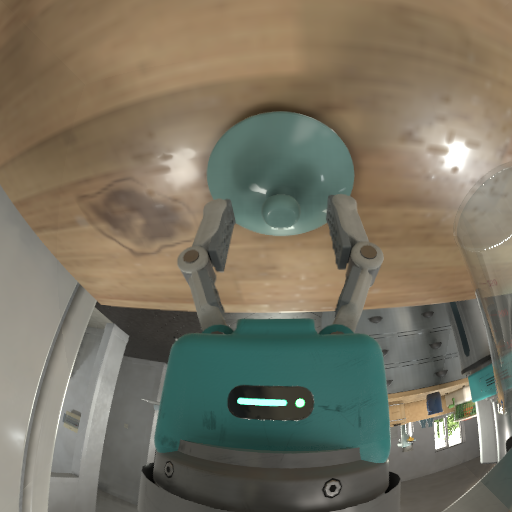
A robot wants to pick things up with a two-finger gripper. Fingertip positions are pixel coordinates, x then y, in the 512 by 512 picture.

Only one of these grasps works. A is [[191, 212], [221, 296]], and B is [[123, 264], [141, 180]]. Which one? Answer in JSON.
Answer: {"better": "A", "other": "misses"}

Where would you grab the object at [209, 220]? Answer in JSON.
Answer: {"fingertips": [[163, 247], [252, 274]]}

